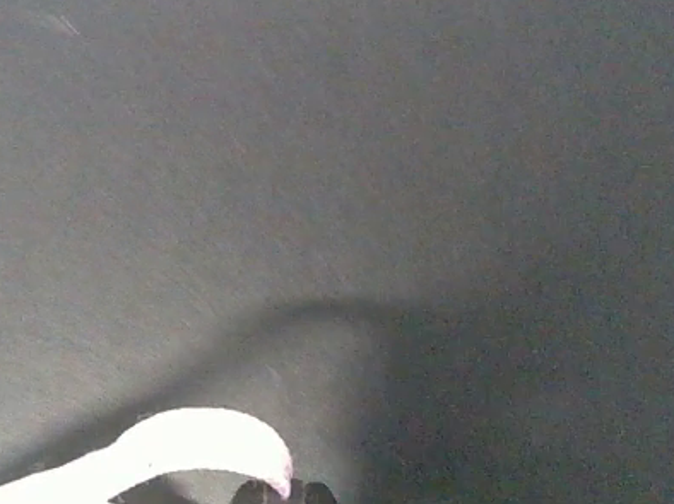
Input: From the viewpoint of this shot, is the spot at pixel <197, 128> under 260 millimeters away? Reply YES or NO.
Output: YES
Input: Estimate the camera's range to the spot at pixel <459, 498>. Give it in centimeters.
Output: 10.6 centimeters
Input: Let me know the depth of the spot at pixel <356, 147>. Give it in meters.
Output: 0.111 meters
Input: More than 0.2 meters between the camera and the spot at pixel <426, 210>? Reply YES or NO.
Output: NO
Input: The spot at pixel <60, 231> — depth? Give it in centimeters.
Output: 12.2 centimeters
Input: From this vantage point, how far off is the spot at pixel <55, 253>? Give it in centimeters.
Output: 12.2 centimeters
